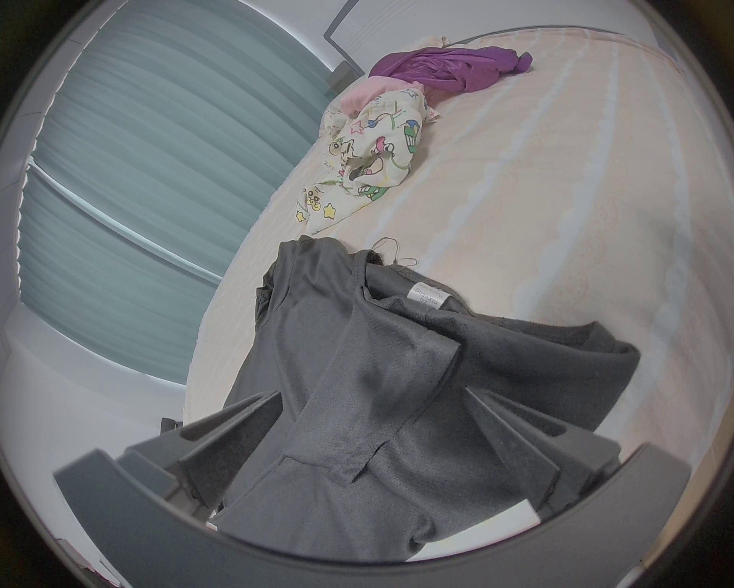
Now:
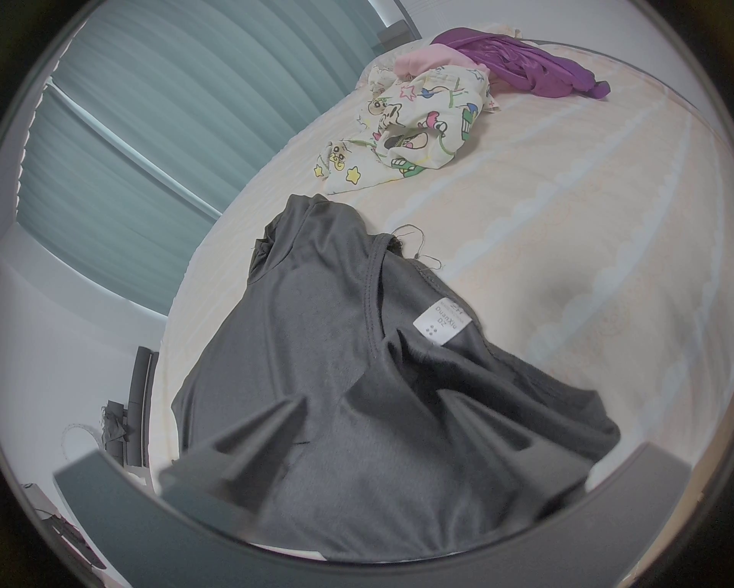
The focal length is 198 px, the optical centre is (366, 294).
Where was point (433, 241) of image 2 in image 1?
[406, 245]
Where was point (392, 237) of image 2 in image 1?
[370, 251]
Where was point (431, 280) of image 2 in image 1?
[409, 276]
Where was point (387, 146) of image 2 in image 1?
[351, 178]
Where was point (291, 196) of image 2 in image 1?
[281, 244]
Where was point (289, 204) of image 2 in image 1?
[280, 251]
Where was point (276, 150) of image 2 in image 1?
[261, 208]
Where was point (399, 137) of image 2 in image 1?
[360, 168]
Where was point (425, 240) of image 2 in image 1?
[400, 246]
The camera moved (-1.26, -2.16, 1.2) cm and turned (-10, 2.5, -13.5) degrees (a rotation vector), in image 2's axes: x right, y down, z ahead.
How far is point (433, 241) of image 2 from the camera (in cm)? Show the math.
Same point in image 1: (406, 245)
Lens distortion: small
Without the rotation = (406, 245) rotated by (10, -2.5, 13.5) degrees = (414, 218)
Disparity in y = 218 - 241 = -23 px
Pixels from centre = 218 - 294 = -76 px
Depth = (focal length * move down - pixels from centre * move ahead) / disparity = (198 * (-2.16) - (-76) * 1.2) / (-23) = (-427.68 - (-91.2)) / (-23) = -336.48 / (-23) = 14.6 cm
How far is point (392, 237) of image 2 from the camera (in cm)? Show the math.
Same point in image 1: (370, 251)
Lens distortion: small
Without the rotation = (370, 251) rotated by (10, -2.5, 13.5) degrees = (376, 215)
Disparity in y = 215 - 237 = -22 px
Pixels from centre = 215 - 294 = -79 px
Depth = (focal length * move down - pixels from centre * move ahead) / disparity = (198 * (-2.16) - (-79) * 1.2) / (-22) = (-427.68 - (-94.8)) / (-22) = -332.88 / (-22) = 15.1 cm
